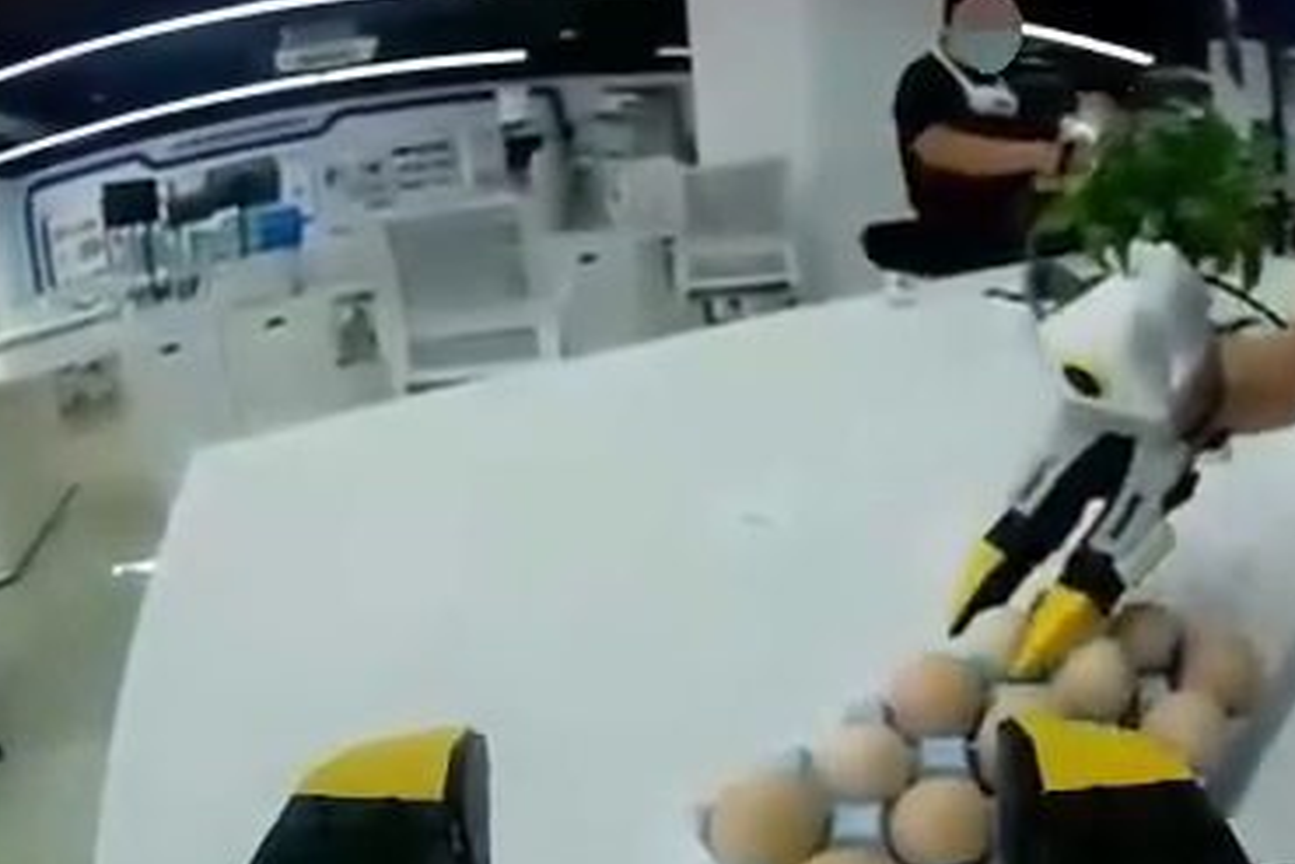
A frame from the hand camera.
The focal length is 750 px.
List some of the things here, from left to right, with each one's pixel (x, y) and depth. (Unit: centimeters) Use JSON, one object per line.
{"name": "black monitor", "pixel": [124, 204], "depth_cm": 407.3}
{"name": "white cabinet", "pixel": [180, 397], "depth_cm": 202.4}
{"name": "black monitor", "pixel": [250, 183], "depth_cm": 471.9}
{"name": "white chair", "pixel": [474, 302], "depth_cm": 201.6}
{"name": "white chair", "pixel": [733, 250], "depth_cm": 304.0}
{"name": "brown egg", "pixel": [866, 760], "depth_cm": 25.7}
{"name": "brown egg", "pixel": [932, 694], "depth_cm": 29.0}
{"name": "brown egg", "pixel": [1009, 701], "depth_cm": 28.0}
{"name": "brown egg", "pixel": [1093, 680], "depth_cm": 27.6}
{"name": "brown egg", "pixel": [1149, 634], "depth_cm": 30.2}
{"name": "brown egg", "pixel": [1188, 725], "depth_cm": 23.6}
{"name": "green potted plant", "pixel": [1195, 183], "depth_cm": 79.0}
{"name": "brown egg", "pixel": [1223, 666], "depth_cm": 26.7}

